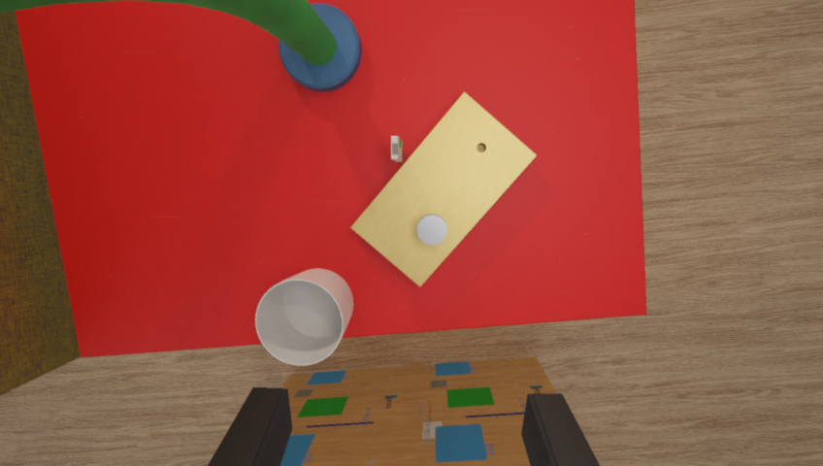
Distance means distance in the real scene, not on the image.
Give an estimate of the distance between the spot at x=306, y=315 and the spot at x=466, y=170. 0.256m
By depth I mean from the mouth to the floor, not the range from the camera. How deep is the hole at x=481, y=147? 0.019m
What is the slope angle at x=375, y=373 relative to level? 89 deg
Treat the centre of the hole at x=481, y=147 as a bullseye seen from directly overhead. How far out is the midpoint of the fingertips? 0.127m
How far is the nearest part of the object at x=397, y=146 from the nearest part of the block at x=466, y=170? 0.005m
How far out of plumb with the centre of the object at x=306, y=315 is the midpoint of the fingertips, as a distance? 0.149m
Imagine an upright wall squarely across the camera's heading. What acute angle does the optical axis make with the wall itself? 7 deg
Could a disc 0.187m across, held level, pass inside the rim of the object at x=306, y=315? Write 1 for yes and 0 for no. 0
